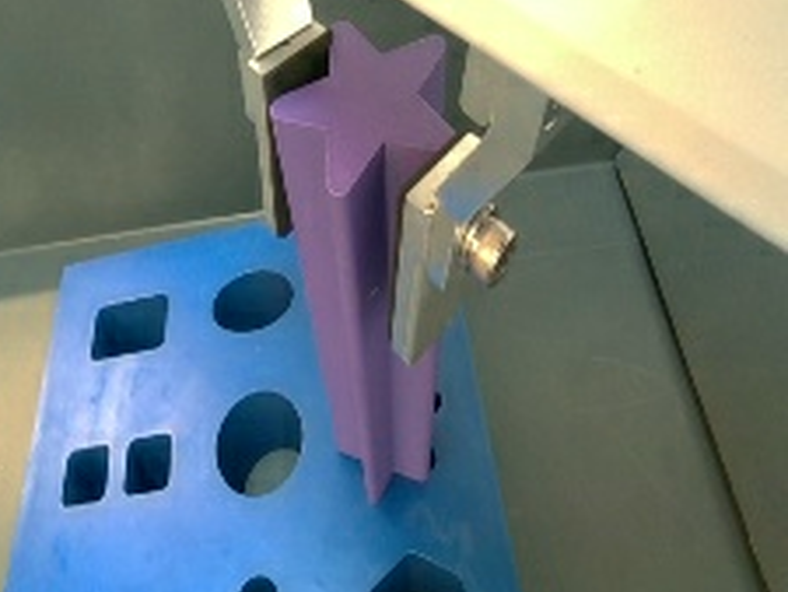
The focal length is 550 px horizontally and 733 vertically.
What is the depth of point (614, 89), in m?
0.07
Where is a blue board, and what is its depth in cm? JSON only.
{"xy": [194, 523], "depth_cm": 25.3}
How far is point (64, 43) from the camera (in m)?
0.33
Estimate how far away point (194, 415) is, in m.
0.28
